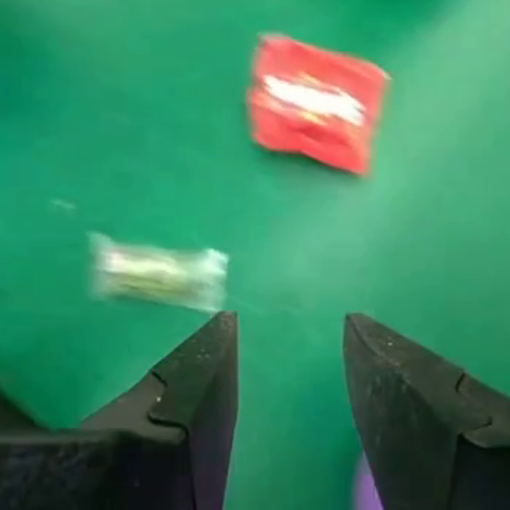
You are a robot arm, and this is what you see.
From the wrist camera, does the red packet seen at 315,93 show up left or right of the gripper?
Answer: Right.
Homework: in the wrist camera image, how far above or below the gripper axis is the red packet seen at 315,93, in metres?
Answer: Up 0.046 meters.
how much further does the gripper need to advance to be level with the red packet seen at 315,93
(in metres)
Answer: Approx. 0.215 meters.
